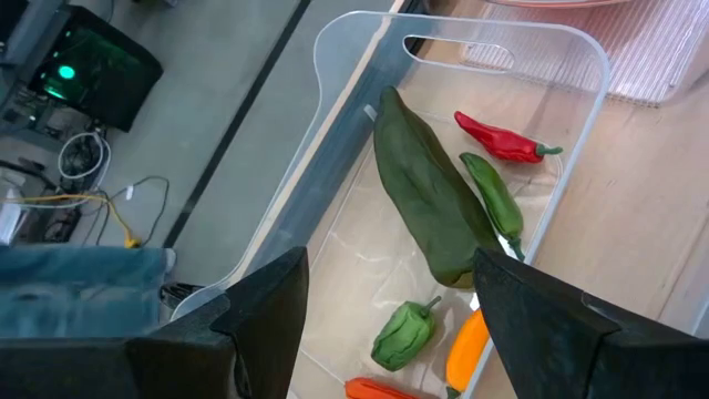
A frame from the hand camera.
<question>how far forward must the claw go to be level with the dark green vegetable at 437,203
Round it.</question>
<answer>7 cm</answer>
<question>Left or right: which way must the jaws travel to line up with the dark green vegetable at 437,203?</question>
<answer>right</answer>
